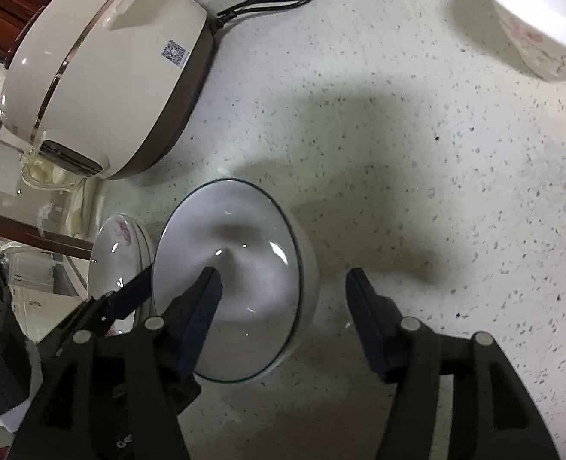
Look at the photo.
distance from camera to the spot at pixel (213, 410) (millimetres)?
171 mm

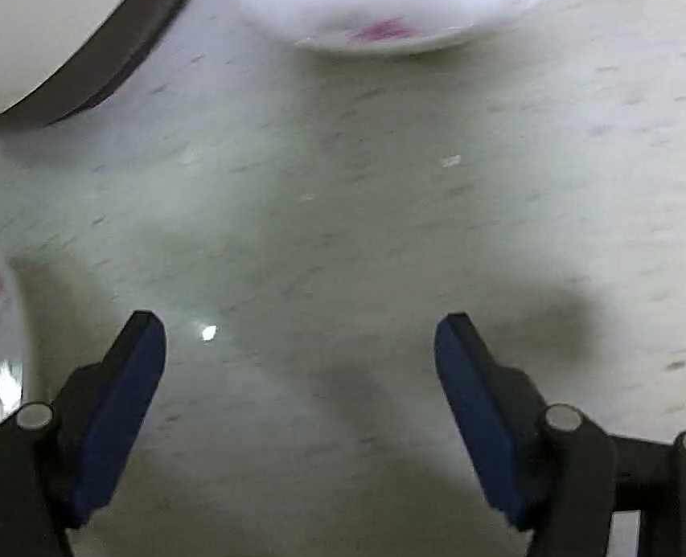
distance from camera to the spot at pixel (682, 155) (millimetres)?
126 mm

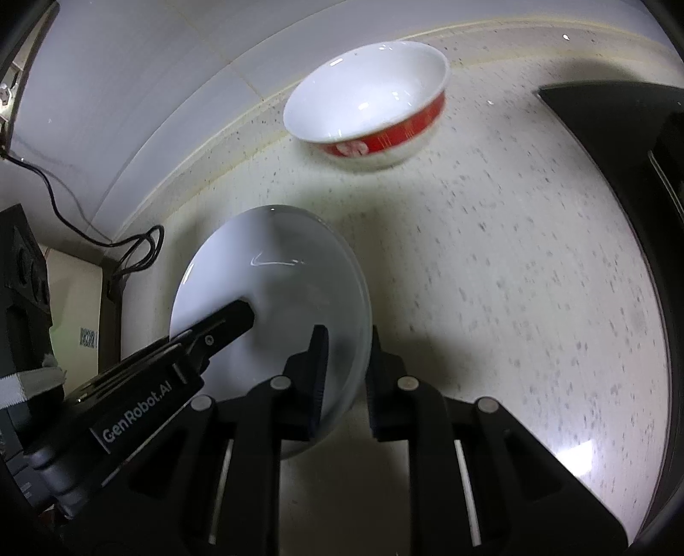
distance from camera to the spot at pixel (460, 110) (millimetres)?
156 mm

